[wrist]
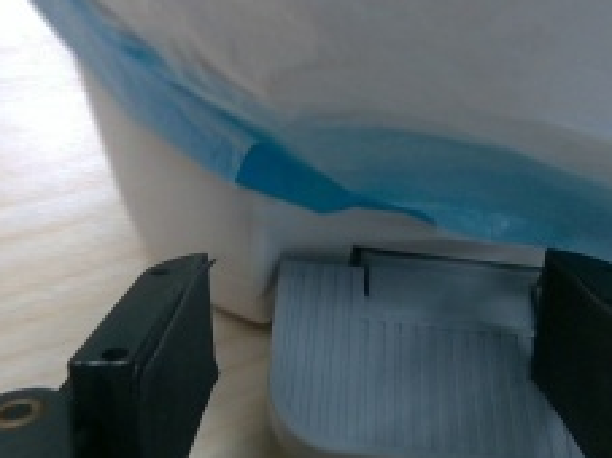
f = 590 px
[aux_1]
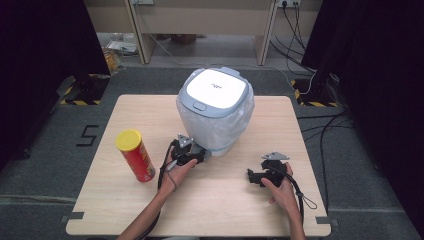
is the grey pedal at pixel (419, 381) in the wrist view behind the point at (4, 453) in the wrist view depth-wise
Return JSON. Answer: {"estimate": true}
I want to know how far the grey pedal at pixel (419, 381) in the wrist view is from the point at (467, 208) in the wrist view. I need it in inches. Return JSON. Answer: {"estimate_in": 1.3}
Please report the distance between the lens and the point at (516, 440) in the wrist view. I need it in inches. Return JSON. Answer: {"estimate_in": 3.5}
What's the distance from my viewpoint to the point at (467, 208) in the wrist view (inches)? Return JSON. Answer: {"estimate_in": 4.1}
